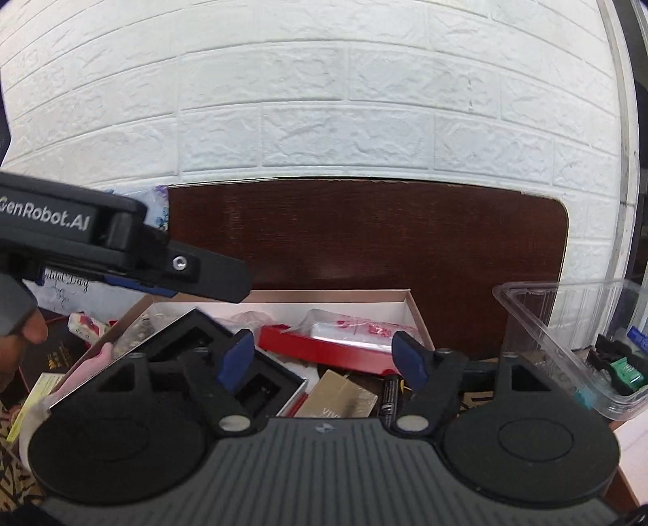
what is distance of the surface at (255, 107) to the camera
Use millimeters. 297
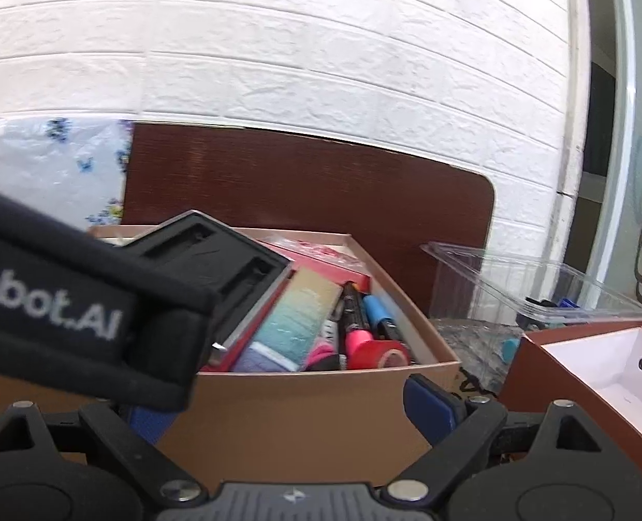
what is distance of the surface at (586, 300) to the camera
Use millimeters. 521
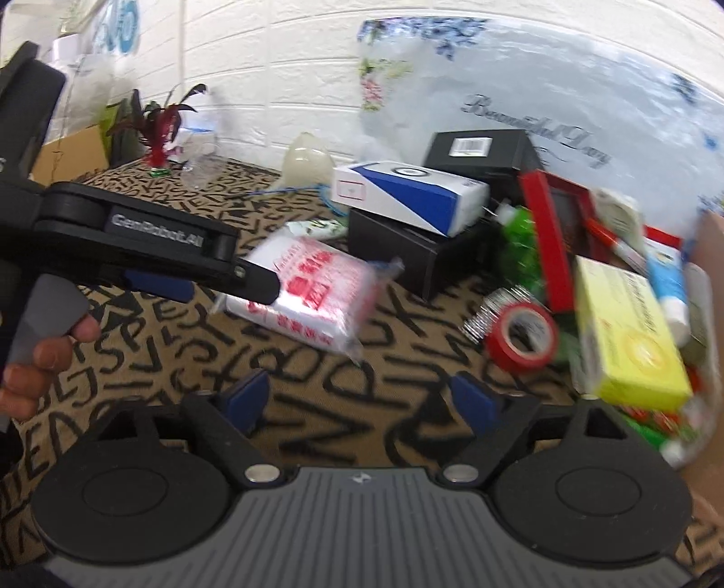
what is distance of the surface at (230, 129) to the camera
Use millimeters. 595
